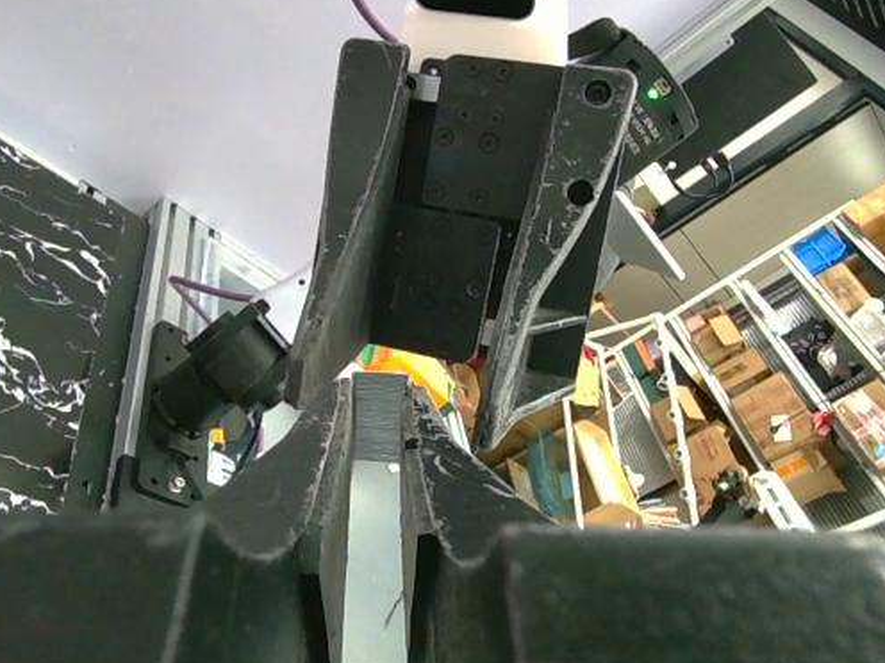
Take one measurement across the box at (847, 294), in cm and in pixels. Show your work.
Physical size ~ 20.9 cm
Edges: (830, 269), (858, 308)
Size in the image = sqrt((858 - 830)**2 + (308 - 269)**2) = 48 px
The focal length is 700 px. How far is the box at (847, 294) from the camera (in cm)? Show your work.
Depth = focal length * physical size / size in the image = 700 * 20.9 / 48 = 304.8 cm
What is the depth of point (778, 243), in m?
3.527
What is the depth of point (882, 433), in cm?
291.3
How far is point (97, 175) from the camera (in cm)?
82.2
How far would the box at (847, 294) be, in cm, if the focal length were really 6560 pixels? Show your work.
Depth = focal length * physical size / size in the image = 6560 * 20.9 / 48 = 2856.3 cm
